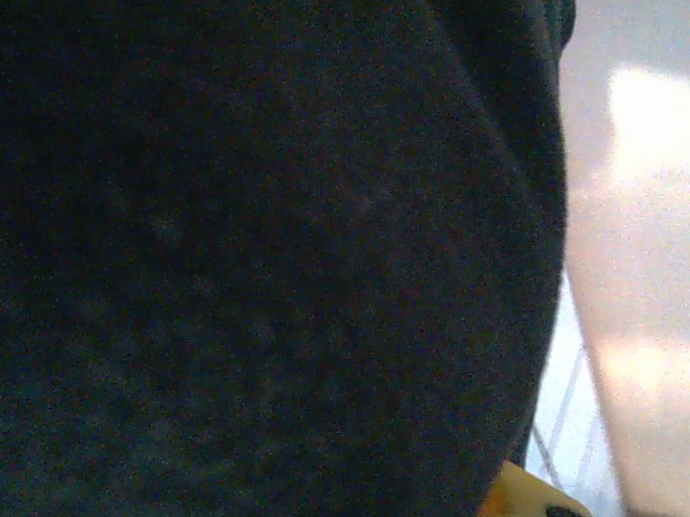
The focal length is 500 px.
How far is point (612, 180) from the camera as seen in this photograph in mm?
285

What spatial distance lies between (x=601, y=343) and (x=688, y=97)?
215mm

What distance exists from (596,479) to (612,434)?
0.060 metres

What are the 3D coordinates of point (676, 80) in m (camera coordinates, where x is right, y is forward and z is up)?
(0.158, 0.234, 0.084)

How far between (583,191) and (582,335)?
12.9cm

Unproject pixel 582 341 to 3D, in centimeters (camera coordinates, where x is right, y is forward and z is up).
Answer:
(18.2, 37.4, -6.4)

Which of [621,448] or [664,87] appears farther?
[621,448]

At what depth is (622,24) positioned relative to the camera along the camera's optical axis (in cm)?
22.6

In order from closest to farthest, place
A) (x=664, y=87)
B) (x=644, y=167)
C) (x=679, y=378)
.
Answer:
(x=664, y=87) → (x=644, y=167) → (x=679, y=378)

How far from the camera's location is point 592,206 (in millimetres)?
304

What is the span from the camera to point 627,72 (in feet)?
0.788

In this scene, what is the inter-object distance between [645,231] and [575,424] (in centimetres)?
16.2

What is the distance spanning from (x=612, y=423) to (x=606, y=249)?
0.238 metres

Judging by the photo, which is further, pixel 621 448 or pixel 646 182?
pixel 621 448

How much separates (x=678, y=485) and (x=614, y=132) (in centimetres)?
44.1

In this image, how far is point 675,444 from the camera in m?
0.454

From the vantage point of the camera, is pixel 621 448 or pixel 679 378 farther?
pixel 621 448

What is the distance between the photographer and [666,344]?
14.32 inches

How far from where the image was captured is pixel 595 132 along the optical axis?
26.9 cm

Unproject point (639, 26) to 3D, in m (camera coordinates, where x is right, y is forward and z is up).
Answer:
(0.134, 0.224, 0.105)

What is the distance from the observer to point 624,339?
378mm

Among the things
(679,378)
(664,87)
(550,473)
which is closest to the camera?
(664,87)

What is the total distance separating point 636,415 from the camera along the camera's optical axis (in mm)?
446
